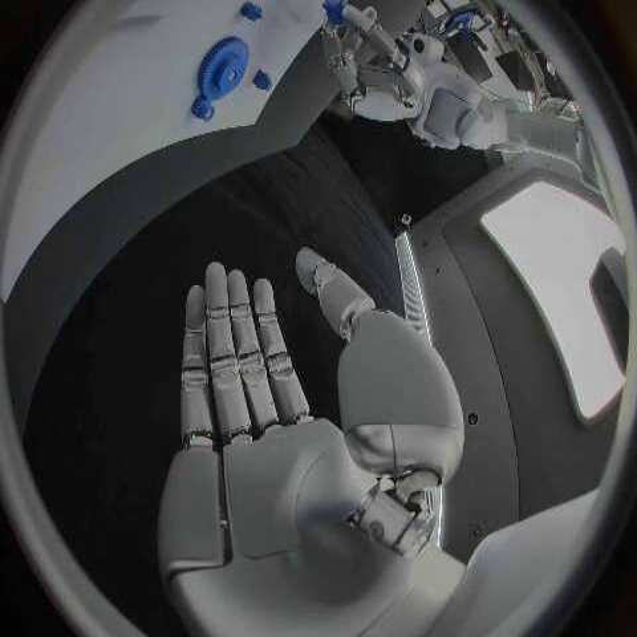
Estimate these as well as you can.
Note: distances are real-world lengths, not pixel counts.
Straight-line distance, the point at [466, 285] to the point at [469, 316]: 11.6 in.
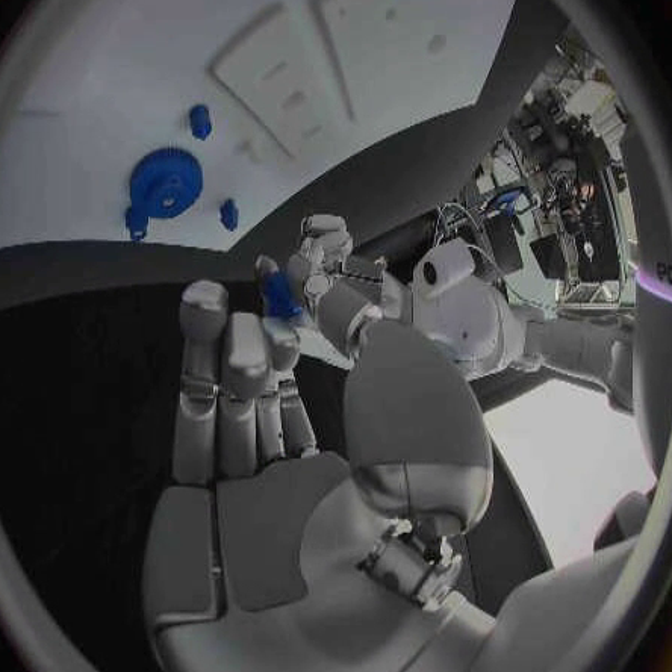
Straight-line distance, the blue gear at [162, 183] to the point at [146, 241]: 3.8 in.
